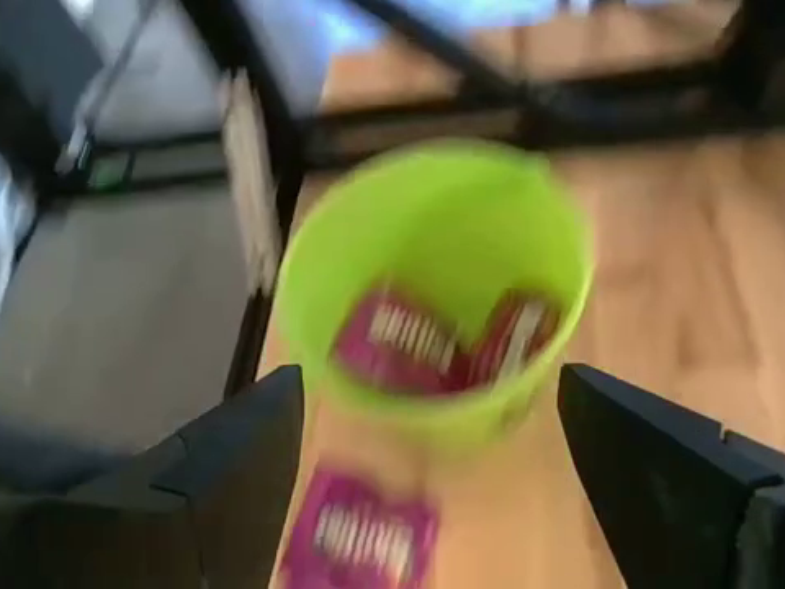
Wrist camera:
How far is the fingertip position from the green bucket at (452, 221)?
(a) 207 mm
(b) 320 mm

(a)

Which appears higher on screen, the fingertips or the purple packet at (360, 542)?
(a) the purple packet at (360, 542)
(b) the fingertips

(b)

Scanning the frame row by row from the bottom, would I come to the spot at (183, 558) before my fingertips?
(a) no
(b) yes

(b)

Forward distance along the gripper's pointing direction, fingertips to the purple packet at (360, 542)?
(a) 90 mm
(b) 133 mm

(b)

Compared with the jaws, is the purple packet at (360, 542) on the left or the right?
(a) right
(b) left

(b)

